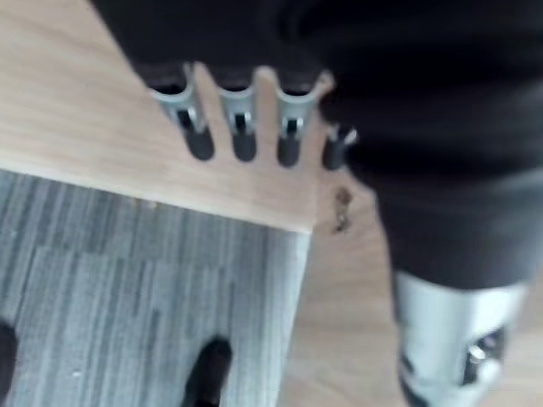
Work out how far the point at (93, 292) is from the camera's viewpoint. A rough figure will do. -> About 53 cm.
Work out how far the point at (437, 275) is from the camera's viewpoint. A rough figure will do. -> About 7 cm.
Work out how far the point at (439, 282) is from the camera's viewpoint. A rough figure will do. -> About 8 cm.
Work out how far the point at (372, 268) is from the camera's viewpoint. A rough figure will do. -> About 60 cm.
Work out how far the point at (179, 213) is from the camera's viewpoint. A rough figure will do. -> About 65 cm.
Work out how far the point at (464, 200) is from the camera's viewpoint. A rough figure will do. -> About 5 cm.
